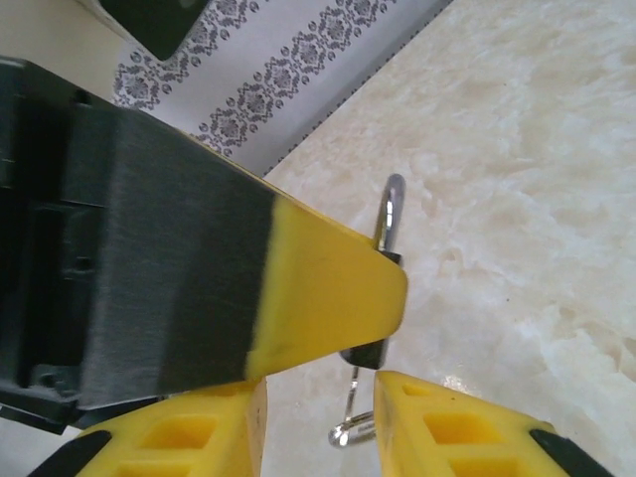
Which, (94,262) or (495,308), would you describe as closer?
(94,262)

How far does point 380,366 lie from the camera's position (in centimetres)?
9.7

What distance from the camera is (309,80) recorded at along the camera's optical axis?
2.168 ft

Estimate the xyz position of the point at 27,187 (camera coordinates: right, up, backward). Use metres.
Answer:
(-0.056, 0.011, -0.075)

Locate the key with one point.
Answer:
(352, 393)

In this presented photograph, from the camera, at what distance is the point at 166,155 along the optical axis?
0.231ft

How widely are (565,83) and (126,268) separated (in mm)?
417

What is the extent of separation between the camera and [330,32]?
0.639 m

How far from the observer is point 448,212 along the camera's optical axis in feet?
1.136

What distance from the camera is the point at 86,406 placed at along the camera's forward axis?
0.074m

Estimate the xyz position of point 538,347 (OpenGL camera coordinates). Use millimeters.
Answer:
(134, -64, -237)

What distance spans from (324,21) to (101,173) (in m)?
0.653

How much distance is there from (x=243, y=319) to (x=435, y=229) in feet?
0.966

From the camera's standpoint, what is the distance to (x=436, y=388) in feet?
0.262

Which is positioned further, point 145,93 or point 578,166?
point 145,93

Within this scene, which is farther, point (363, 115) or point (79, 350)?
point (363, 115)

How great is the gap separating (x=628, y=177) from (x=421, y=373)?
198 mm

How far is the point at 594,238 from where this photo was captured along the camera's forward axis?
0.843 feet
